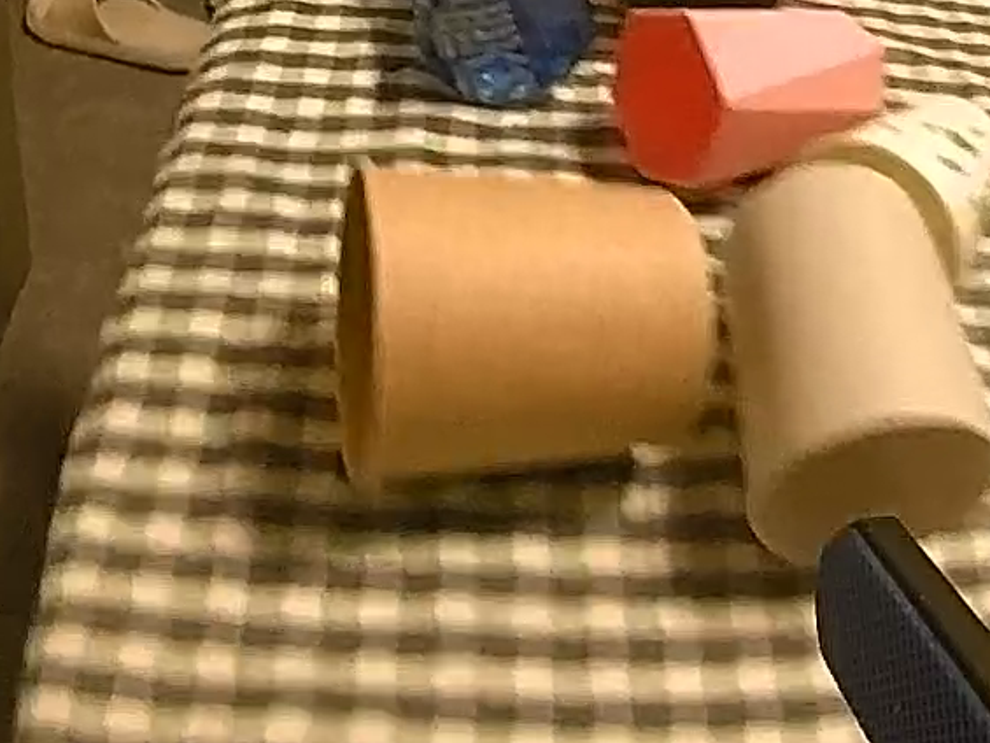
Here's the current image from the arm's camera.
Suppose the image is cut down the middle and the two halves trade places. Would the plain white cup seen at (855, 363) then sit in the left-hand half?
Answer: yes
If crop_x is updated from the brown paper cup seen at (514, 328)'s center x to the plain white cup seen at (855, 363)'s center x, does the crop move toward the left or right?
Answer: right
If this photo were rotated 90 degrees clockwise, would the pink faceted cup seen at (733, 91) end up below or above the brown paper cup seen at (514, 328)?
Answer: below
